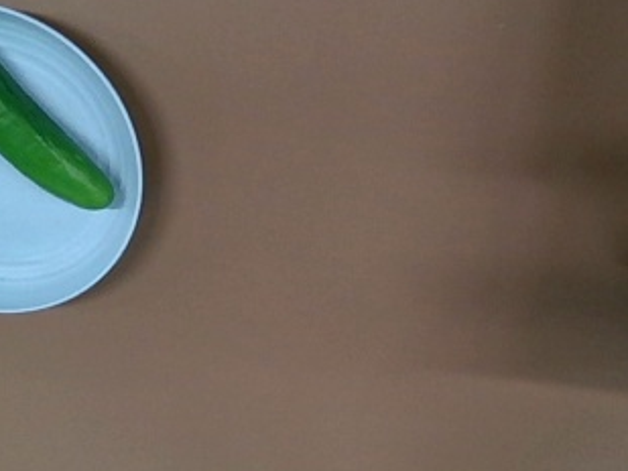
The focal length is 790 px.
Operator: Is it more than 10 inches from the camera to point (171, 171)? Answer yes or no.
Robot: Yes.
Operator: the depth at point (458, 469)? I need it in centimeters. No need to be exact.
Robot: Somewhere near 66 centimeters.
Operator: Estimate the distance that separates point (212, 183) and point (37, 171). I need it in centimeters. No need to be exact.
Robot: Looks like 12 centimeters.
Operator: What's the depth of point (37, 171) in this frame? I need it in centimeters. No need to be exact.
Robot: I'd estimate 54 centimeters.
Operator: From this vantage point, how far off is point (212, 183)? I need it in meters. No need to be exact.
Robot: Estimated at 0.58 meters.
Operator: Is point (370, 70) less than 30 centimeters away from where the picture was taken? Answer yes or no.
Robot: No.
